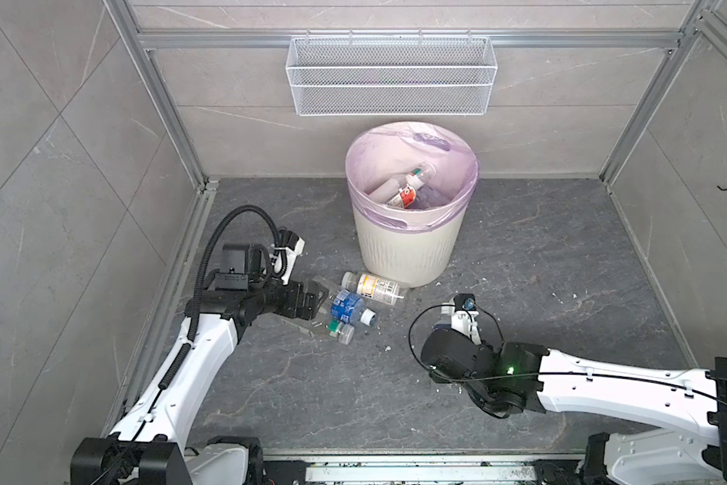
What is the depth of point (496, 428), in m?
0.813
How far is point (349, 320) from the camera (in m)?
0.911
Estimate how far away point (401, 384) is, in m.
0.869
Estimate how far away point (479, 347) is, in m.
0.604
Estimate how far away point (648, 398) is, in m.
0.463
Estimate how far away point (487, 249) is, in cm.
106.8
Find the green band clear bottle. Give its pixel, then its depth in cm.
(345, 333), 88.6 cm
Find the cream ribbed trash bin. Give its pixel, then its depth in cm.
(424, 258), 90.0 cm
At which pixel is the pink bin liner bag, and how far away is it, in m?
(401, 175), 0.979 m
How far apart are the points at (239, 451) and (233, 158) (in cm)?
79.7
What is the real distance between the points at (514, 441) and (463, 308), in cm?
30.1
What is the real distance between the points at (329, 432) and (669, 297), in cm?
86.1
